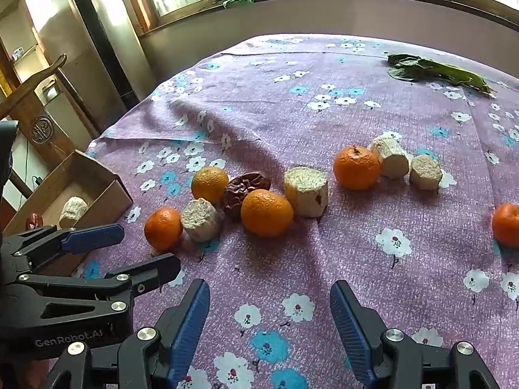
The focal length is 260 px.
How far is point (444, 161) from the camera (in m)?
0.192
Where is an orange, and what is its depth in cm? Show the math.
Location: (266, 213)
Endpoints: (242, 203), (289, 224)
Size in pixels = √((289 − 242)² + (224 − 203)²) = 51 px
Real size ≈ 3.5 cm
Depth = focal length × real size / size in pixels = 260 × 3.5 / 51 = 17.8 cm
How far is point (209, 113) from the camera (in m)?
0.291
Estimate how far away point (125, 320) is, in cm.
9.2
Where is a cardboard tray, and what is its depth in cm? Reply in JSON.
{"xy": [80, 176], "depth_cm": 32.3}
